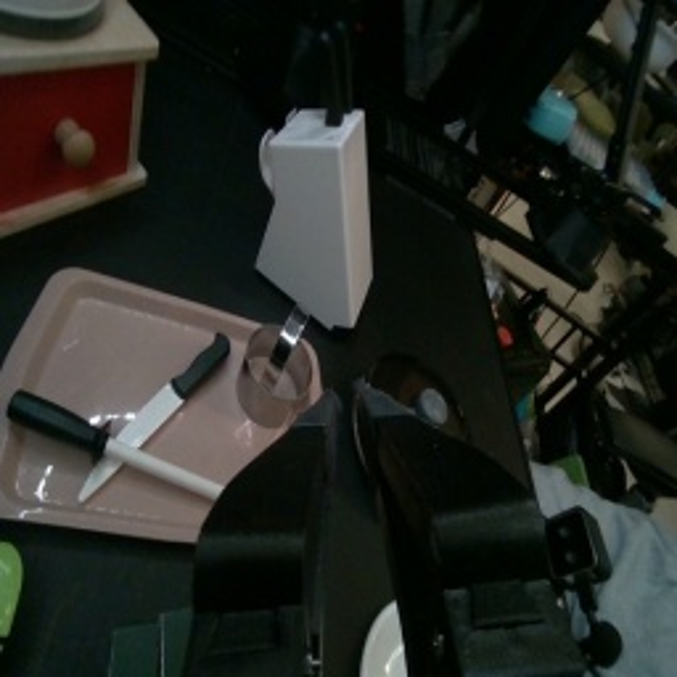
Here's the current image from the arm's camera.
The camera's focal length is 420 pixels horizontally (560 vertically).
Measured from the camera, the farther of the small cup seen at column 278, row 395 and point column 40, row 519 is the small cup seen at column 278, row 395.
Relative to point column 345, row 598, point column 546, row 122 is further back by 60 cm.
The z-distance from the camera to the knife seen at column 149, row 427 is 29 cm.
